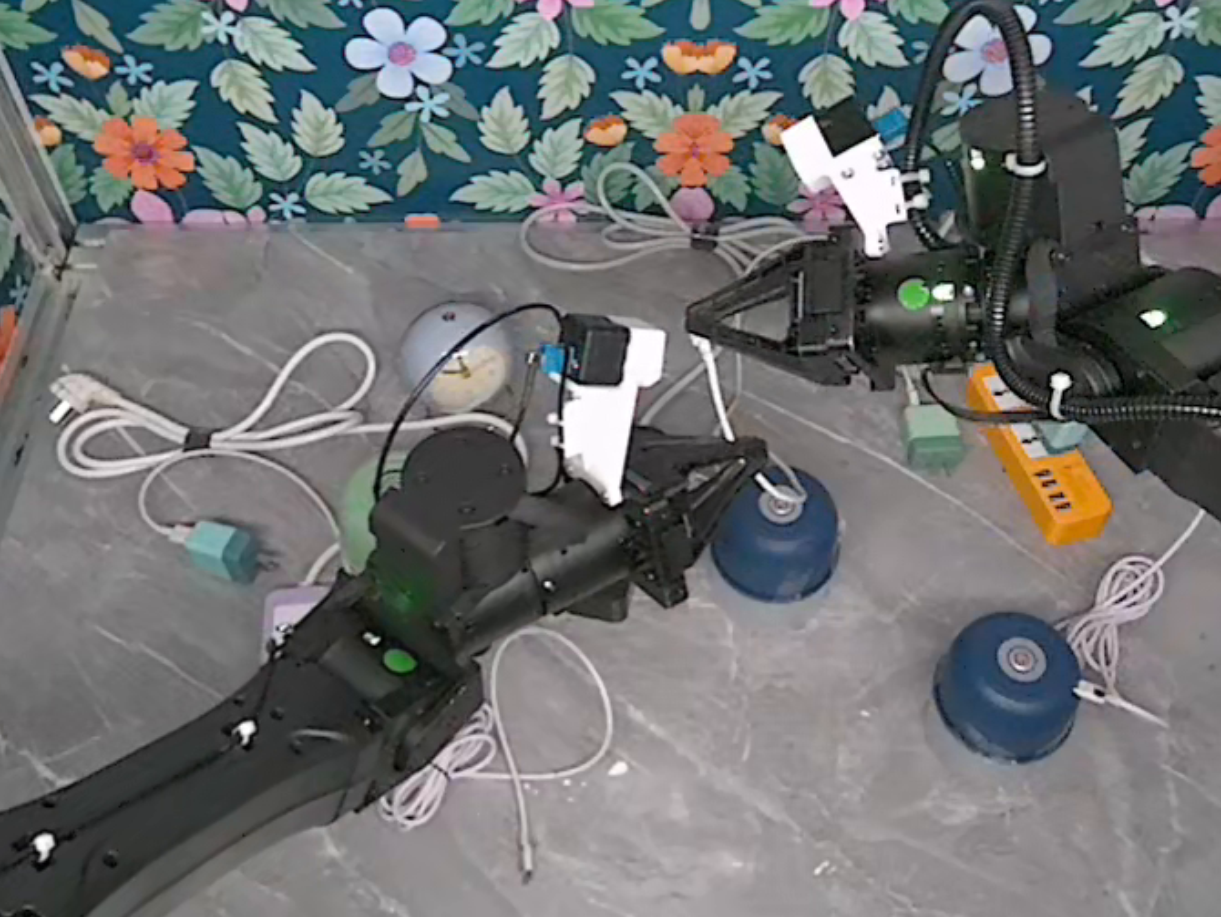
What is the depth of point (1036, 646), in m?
0.843
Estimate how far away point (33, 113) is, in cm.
116.9
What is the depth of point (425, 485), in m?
0.601
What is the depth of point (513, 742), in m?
0.915
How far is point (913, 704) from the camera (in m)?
0.938
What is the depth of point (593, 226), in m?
1.244
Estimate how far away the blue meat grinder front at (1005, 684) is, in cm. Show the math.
Edges: (1005, 607), (1005, 761)
True span ≈ 9.5 cm
Span in the image = 761 - 607 = 154 px
Focal length ≈ 1330 px
Depth = focal length * true span / span in the image = 1330 * 9.5 / 154 = 82.0 cm
